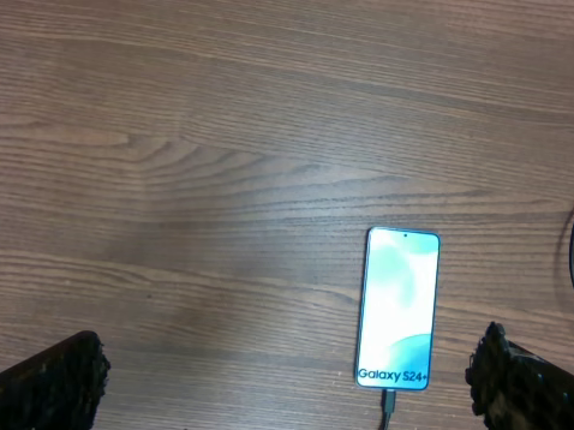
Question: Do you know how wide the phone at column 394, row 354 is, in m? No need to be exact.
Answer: Approx. 0.07 m

